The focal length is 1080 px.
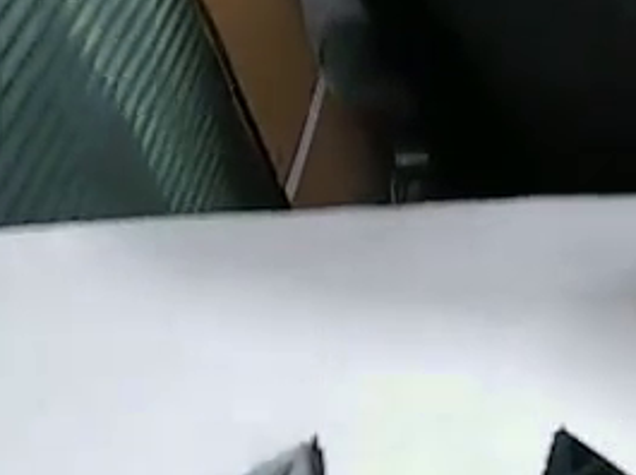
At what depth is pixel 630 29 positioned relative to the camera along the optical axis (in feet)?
1.889

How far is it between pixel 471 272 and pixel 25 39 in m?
0.509

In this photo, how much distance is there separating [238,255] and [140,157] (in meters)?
0.483

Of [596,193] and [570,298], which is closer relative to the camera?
[570,298]

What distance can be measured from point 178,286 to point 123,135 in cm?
46.8

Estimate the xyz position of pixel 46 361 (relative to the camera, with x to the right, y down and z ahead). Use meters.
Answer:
(-0.145, 0.067, 0.592)

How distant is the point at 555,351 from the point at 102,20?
0.654 m

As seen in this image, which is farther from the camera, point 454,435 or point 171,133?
point 171,133

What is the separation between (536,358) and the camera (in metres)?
0.513

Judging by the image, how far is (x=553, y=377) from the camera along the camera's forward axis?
502 mm

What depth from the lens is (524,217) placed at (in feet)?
1.920

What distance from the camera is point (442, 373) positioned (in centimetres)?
52.0

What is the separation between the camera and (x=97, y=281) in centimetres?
63.0

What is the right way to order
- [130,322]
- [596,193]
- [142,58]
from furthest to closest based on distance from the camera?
[142,58], [596,193], [130,322]

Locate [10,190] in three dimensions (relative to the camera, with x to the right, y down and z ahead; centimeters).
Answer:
(-24.3, -3.7, 88.3)

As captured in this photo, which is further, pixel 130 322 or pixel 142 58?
pixel 142 58

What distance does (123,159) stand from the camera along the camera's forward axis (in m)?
1.046

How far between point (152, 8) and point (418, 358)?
2.255 ft

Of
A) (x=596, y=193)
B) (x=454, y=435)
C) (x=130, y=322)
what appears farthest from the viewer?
(x=596, y=193)

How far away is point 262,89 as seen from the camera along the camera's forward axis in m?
1.333

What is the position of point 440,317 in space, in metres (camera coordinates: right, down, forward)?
(0.062, 0.041, 0.546)

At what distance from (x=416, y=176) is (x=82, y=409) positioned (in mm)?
342

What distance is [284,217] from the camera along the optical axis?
0.634m
